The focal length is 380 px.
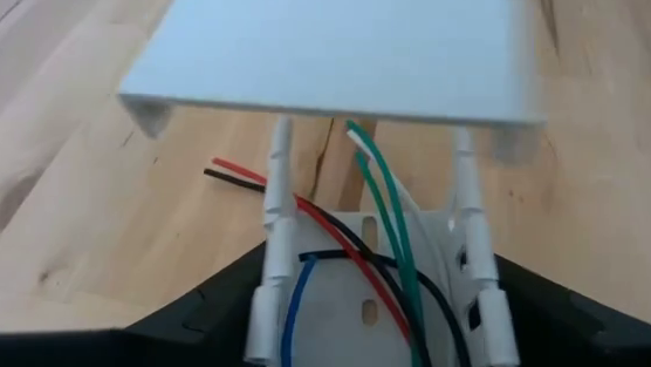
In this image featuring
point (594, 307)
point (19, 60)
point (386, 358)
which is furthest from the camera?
point (19, 60)

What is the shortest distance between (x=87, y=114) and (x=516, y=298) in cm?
19.2

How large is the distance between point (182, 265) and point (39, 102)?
128 millimetres

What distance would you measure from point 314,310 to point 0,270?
0.376ft

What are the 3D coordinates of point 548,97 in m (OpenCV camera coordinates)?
(0.092, -0.035, 0.153)

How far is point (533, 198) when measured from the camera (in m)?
0.127

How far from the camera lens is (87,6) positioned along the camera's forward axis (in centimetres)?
24.1

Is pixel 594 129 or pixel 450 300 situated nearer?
pixel 450 300

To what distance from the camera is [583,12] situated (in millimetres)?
185

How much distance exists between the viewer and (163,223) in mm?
141

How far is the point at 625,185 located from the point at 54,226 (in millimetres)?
206

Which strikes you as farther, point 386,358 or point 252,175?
point 252,175

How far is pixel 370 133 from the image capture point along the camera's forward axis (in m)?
0.156

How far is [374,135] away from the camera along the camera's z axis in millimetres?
156

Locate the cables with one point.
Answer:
(364, 257)

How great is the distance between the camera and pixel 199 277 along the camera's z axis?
126mm

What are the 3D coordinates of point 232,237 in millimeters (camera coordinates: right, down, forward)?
(-33, 19, 134)

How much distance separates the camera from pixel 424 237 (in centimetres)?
12.0
